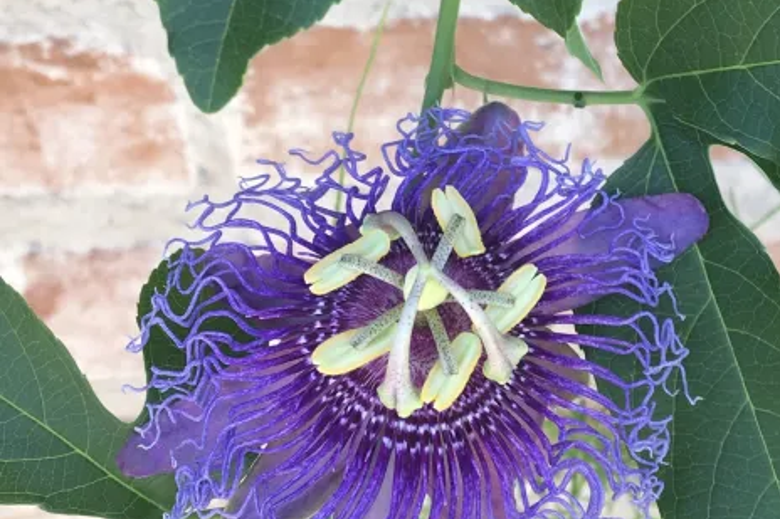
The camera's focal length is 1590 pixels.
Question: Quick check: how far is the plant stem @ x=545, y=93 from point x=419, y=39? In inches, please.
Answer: 5.1 inches.

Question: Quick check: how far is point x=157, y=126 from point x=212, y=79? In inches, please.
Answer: 7.2 inches.

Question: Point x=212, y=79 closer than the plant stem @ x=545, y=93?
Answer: Yes.

